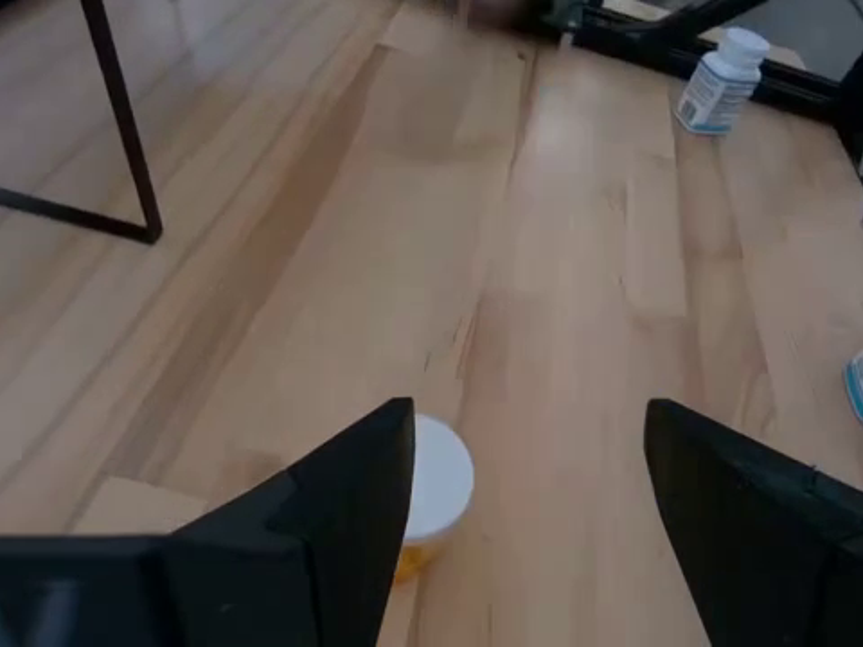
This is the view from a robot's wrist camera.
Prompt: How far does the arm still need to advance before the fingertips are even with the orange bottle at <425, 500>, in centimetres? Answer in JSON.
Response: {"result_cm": 6.4}

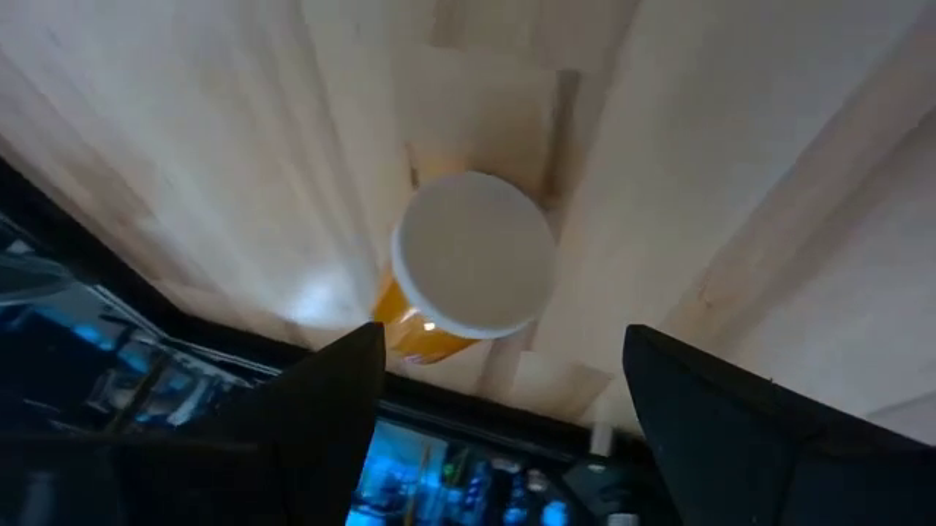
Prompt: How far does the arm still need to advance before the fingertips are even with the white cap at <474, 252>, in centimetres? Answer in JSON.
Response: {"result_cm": 1.3}

